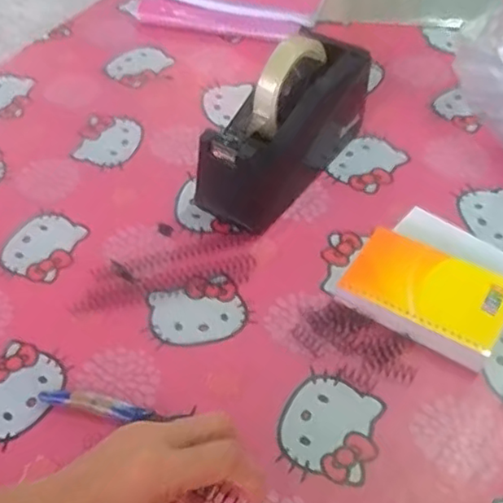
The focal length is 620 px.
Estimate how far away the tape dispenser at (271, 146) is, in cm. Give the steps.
Endpoints: (354, 46), (209, 213)
True size ≈ 21.5 cm
Size in the image = sqrt((354 - 209)^2 + (213 - 46)^2) = 221 px
Distance from the camera = focal length * true size / size in the image = 620 * 21.5 / 221 = 60.3 cm
